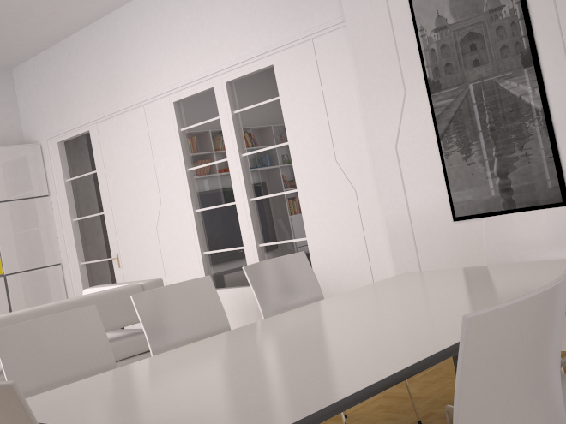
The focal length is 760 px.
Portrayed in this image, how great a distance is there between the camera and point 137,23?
7.46 meters

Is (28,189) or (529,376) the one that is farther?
(28,189)

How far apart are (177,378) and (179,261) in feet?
16.9

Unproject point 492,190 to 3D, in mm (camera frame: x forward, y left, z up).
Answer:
(4973, -1340, 141)

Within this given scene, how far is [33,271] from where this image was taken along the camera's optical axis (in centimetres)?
871

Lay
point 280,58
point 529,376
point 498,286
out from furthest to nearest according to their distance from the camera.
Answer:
point 280,58 > point 498,286 > point 529,376

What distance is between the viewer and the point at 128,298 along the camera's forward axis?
16.7 feet

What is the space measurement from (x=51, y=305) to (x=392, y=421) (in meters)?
2.17

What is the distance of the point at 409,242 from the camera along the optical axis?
547 cm

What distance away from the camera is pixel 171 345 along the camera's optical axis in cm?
340

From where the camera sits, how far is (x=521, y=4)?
15.3ft

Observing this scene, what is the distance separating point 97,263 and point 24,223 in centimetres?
101

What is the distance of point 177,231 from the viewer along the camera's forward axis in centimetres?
746

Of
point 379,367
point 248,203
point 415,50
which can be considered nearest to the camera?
point 379,367

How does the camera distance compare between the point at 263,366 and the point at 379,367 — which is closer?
the point at 379,367

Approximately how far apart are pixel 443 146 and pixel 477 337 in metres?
3.80

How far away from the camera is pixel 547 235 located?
3.88m

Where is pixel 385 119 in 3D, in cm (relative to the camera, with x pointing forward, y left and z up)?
(546, -73, 66)

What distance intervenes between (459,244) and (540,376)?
3554mm

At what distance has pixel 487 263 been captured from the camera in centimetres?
406

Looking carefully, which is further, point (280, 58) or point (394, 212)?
point (280, 58)

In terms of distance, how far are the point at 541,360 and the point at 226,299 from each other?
5.52 m

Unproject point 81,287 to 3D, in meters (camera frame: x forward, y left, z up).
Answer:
(8.75, 2.34, -0.88)
